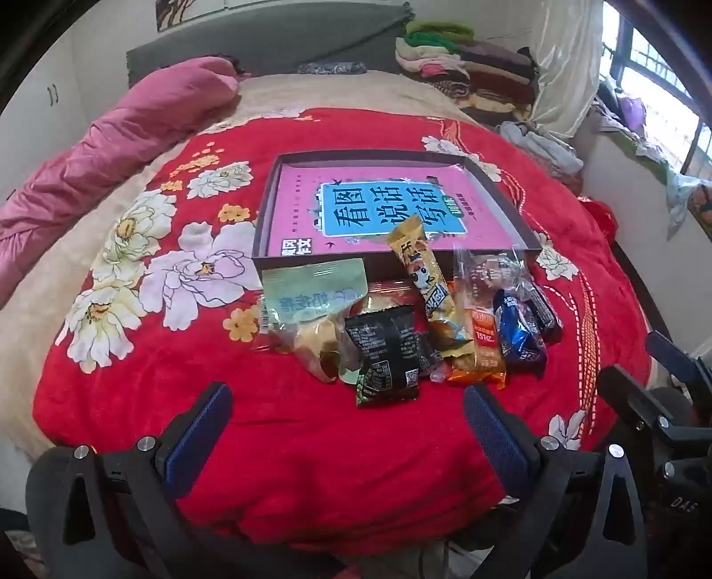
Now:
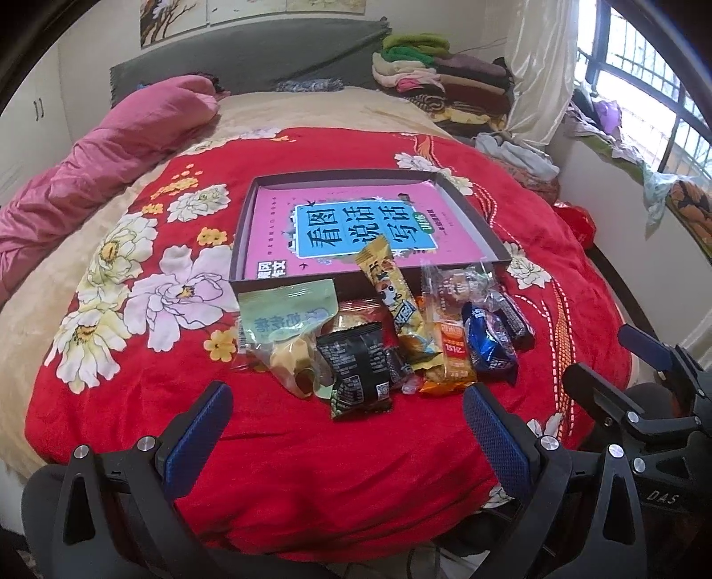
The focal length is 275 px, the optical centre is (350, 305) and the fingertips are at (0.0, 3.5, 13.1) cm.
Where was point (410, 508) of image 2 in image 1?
[430, 502]
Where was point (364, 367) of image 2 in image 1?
[394, 351]
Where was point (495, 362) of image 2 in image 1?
[525, 353]
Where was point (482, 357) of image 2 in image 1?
[514, 347]
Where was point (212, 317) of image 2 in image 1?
[232, 295]
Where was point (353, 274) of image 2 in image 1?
[383, 254]
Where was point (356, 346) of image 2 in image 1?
[386, 329]
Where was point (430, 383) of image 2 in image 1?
[459, 372]
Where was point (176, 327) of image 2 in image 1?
[195, 304]
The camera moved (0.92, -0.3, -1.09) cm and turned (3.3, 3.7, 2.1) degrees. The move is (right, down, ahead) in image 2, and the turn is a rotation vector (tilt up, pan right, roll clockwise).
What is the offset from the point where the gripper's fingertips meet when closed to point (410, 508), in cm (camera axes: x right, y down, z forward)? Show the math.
Same point in image 1: (430, 502)
Lens distortion: too large to triangulate
Depth by eye ≈ 15.9 cm
Right of the camera ≈ 4.4 cm
Down from the camera ≈ 15.0 cm
From the fingertips = (right, down, depth) - fingertips = (4.4, 15.0, 15.9) - (0.0, 3.5, 13.1) = (4.4, 11.5, 2.8) cm
Between the fingers? no
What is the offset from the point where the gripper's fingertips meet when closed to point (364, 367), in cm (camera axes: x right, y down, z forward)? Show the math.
Same point in image 1: (394, 351)
Lens distortion: too large to triangulate
Depth by eye ≈ 19.0 cm
Right of the camera = (x - centre x) × depth / focal length = (364 - 350) × 19.0 / 275 = 1.0 cm
Down from the camera = (y - centre y) × depth / focal length = (367 - 305) × 19.0 / 275 = 4.3 cm
From the fingertips = (right, down, depth) - fingertips = (1.0, 4.3, 19.0) - (0.0, 3.5, 13.1) = (1.0, 0.8, 5.9) cm
Between the fingers? no
